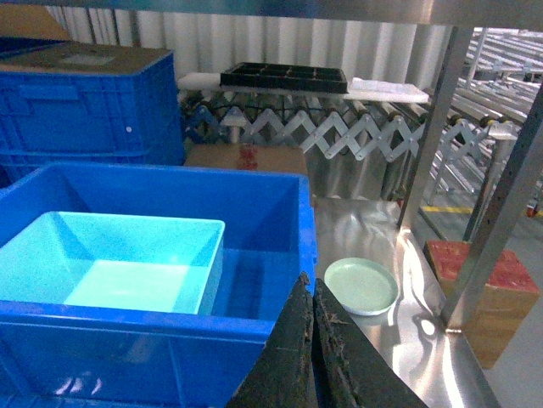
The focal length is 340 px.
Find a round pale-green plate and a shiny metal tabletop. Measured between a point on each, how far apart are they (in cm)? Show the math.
Round pale-green plate: pixel (362, 286), depth ≈ 86.9 cm
Shiny metal tabletop: pixel (372, 230), depth ≈ 108.7 cm
Offset in the image plane ≈ 15.5 cm
Depth offset = 108.7 − 86.9 = 21.8 cm
Total distance = √(offset in the image plane² + depth offset²) = √(15.5² + 21.8²) = 26.7 cm
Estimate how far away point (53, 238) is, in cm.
59.0
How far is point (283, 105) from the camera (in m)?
1.180
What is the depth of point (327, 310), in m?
0.082
